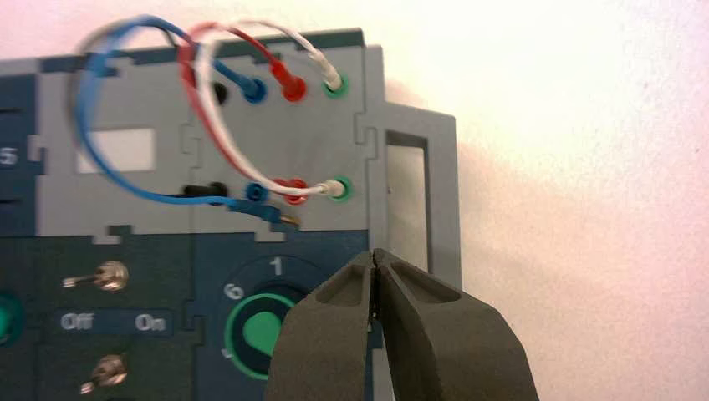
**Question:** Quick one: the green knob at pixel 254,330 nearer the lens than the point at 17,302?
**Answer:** yep

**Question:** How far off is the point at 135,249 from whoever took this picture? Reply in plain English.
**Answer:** Roughly 20.3 cm.

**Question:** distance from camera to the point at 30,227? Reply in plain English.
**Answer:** It's roughly 21.1 cm from the lens.

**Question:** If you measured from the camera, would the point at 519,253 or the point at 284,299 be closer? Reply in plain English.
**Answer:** Going with the point at 284,299.

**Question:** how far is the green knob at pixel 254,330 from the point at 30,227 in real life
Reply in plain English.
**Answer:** Looks like 15.8 cm.

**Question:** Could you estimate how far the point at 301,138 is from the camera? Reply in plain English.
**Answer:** Close to 19.6 cm.

